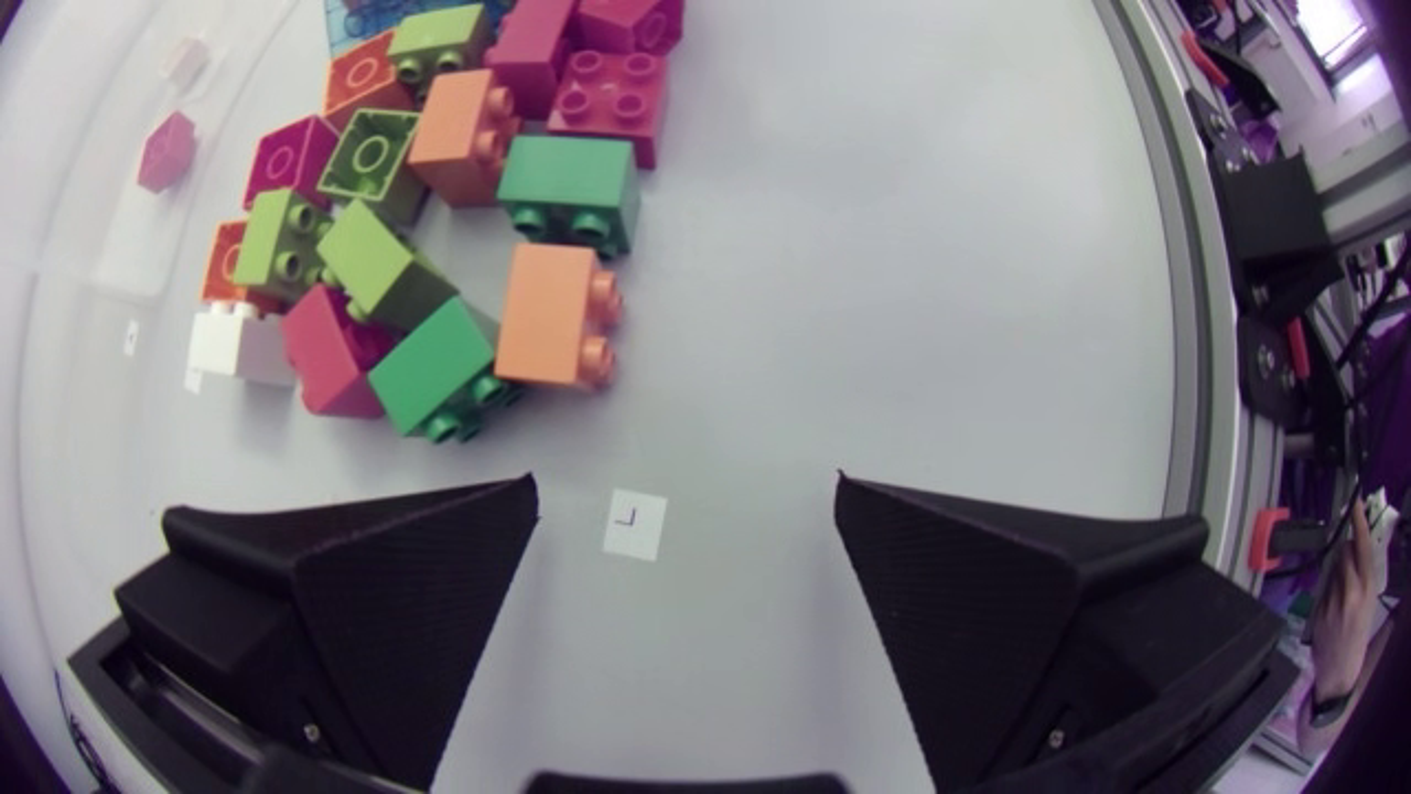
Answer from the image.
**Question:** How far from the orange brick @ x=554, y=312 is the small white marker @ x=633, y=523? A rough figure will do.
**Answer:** 6 centimetres

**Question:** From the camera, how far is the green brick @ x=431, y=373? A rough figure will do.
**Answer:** 11 centimetres

